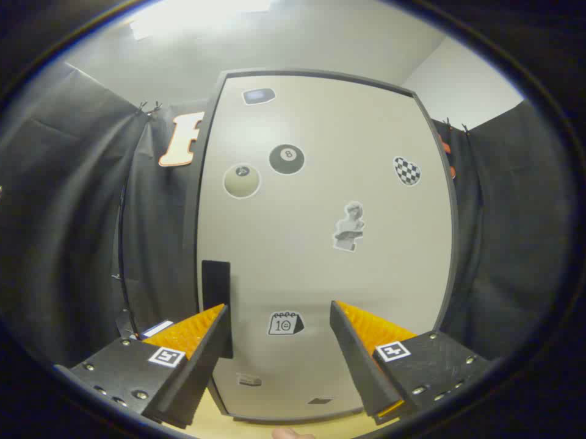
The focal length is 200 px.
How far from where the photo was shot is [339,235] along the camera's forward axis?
18.2cm

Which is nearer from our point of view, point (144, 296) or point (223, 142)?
point (223, 142)

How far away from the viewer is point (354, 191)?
0.188 metres

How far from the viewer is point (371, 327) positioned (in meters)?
0.097

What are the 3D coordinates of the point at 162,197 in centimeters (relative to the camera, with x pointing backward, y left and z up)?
(-49.1, 37.8, 7.9)

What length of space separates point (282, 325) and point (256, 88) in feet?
1.035

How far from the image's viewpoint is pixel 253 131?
193 mm

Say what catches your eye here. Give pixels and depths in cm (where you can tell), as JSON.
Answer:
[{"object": "small dark sticker", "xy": [259, 96], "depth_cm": 20.0}, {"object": "light wooden worktop", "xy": [226, 427]}, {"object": "bust-statue sticker", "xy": [350, 227], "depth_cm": 18.4}, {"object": "checkered sticker", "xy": [407, 171], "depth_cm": 19.4}, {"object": "pale ball sticker", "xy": [242, 181], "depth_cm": 18.5}, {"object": "white wall", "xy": [458, 85]}]

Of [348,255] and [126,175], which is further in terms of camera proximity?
[126,175]

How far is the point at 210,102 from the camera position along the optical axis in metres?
0.197

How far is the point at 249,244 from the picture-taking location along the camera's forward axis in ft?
0.581

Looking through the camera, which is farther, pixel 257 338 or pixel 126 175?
pixel 126 175

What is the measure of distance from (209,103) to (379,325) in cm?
30.6

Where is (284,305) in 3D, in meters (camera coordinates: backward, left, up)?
(-0.170, 0.007, -0.091)

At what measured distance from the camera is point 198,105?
21.25 inches

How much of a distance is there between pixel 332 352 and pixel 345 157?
23.5 centimetres

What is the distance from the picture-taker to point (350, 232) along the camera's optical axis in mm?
183

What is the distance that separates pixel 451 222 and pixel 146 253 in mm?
687
